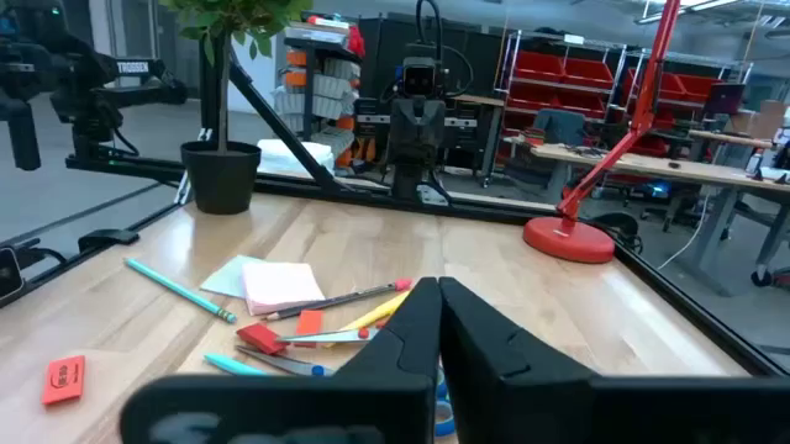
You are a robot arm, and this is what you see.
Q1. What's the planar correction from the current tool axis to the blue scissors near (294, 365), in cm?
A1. Left by 9.6 cm / down by 17.0 cm

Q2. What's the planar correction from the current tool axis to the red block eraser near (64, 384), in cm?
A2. Left by 24.6 cm / down by 14.8 cm

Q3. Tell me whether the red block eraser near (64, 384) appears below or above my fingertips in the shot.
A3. Below

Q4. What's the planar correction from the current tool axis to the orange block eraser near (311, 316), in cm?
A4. Left by 9.5 cm / down by 16.8 cm

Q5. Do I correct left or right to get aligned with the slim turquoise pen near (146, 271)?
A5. Left

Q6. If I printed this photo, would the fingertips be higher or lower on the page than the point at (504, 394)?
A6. Higher

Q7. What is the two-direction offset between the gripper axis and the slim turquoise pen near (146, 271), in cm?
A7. Left by 28.5 cm / down by 14.5 cm

